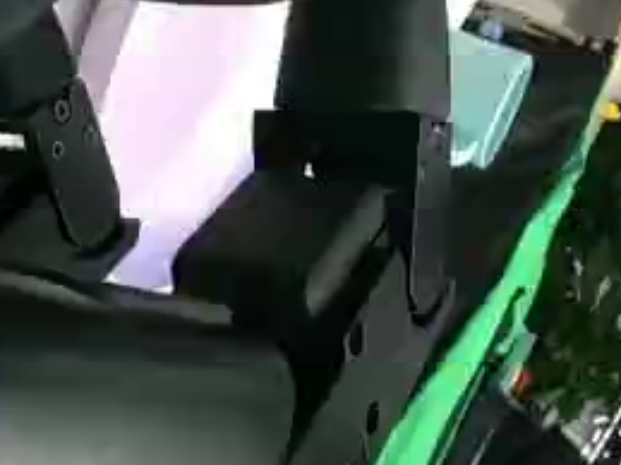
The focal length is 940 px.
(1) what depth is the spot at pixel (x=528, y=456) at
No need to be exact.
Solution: 355 cm
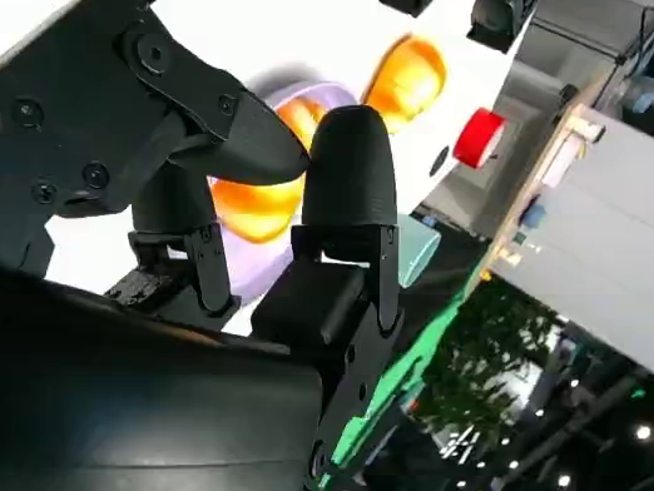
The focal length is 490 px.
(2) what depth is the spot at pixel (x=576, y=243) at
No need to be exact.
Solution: 246 cm
